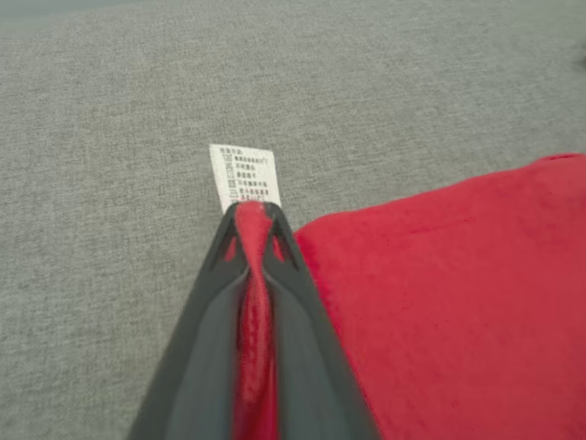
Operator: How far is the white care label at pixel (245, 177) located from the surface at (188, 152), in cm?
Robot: Roughly 3.3cm.
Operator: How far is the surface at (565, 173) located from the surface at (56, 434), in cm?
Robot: Roughly 18.3cm.
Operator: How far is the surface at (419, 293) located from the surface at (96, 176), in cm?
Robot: Roughly 12.0cm.
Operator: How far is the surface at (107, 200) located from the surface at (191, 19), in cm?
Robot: Roughly 12.2cm.
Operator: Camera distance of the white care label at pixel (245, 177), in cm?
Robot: 12.4cm or so.
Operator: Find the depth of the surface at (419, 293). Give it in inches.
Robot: 4.7in, roughly.
